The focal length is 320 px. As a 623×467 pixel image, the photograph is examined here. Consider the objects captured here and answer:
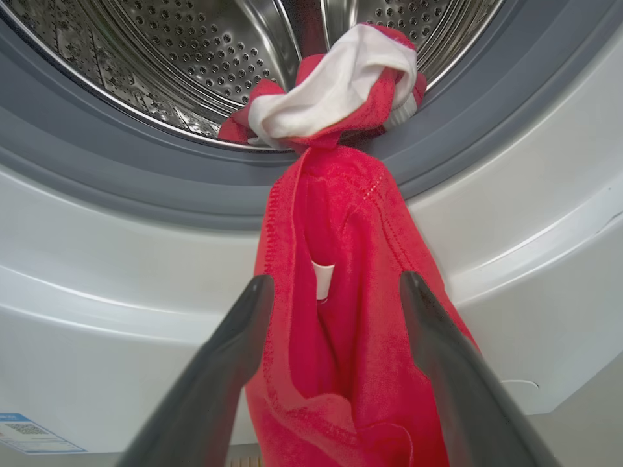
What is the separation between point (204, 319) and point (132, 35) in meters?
0.418

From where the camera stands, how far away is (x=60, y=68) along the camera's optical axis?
0.649 feet

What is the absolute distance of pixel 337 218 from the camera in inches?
6.20

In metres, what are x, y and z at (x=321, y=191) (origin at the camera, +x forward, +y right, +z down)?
(0.158, 0.005, -0.020)

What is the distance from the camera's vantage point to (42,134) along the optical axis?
15.6cm

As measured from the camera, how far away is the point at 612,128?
0.136m

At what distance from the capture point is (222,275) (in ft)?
0.683

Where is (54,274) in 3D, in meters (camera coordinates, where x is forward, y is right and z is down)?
(0.198, -0.151, 0.024)

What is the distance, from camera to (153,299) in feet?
0.702

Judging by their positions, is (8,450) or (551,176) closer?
(551,176)

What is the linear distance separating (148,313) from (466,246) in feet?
0.678

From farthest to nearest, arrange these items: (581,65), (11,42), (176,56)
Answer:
1. (176,56)
2. (11,42)
3. (581,65)

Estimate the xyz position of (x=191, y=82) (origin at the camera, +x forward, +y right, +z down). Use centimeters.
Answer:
(47.4, -16.7, -21.3)

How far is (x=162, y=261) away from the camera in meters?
0.204

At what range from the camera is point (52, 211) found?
0.597ft

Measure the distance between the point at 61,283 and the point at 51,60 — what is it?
131 mm

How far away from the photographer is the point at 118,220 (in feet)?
0.614

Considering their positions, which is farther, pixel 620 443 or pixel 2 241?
pixel 620 443

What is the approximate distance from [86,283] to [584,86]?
0.290 m

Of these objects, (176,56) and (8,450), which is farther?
(176,56)

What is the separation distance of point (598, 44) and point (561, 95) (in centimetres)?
2.3

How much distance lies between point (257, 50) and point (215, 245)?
35.2cm

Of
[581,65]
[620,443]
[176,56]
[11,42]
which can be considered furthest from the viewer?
[176,56]
